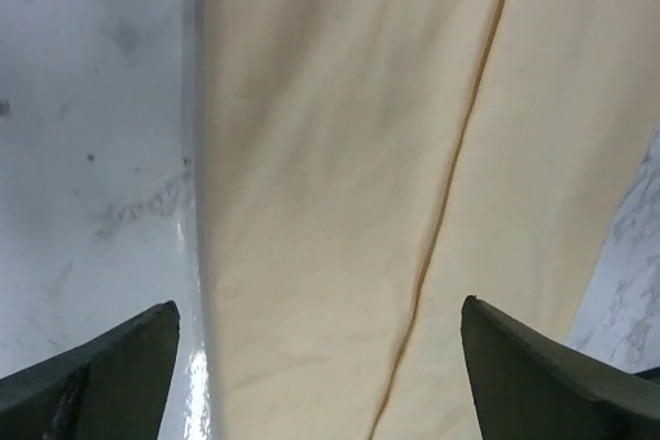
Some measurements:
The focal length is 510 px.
By how much, and which way, is the cloth seen at (435, 106) off to the side of the gripper? Roughly is fine. 0.05 m to the right, approximately.
how far forward along the gripper's axis is the cloth seen at (435, 106) relative to the finger tips
Roughly is fine. The cloth seen at (435, 106): 0.10 m.
